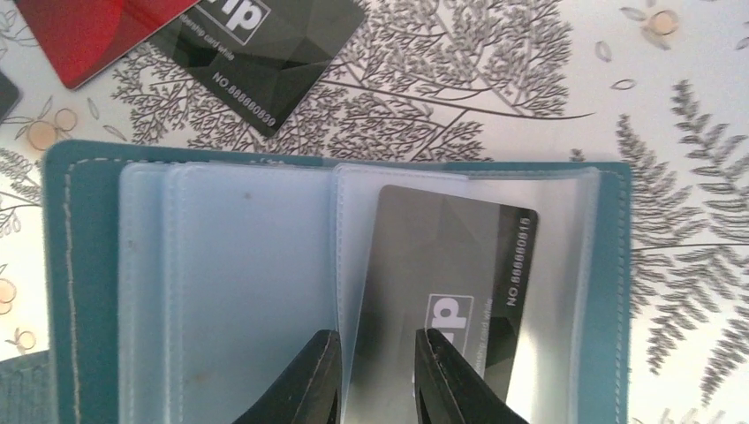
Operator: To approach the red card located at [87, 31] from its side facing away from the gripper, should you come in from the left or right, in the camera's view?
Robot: Left.
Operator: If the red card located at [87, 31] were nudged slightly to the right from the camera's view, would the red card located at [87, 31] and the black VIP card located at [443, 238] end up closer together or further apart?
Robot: Closer together.
